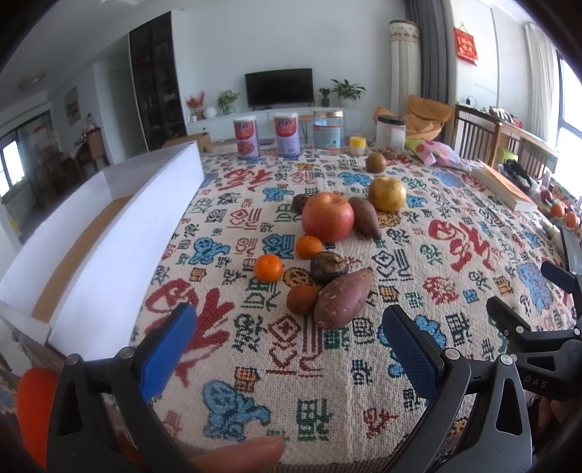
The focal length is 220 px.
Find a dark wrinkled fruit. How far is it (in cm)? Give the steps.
Position in the image: (328, 267)
Endpoints: (310, 275), (343, 257)
Size in the image = sqrt((343 - 310)^2 + (275 - 257)^2) = 38 px
Physical size ≈ 4.0 cm
Depth = focal length * physical size / size in the image = 220 * 4.0 / 38 = 23.2 cm
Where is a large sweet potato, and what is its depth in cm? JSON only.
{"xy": [344, 297], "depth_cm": 17.9}
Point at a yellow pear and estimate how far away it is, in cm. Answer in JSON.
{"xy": [387, 194], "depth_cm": 30.9}
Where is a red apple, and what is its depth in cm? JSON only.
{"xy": [327, 217], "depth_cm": 26.1}
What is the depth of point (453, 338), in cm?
16.2
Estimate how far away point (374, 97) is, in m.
2.345
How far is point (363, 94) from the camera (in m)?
2.343
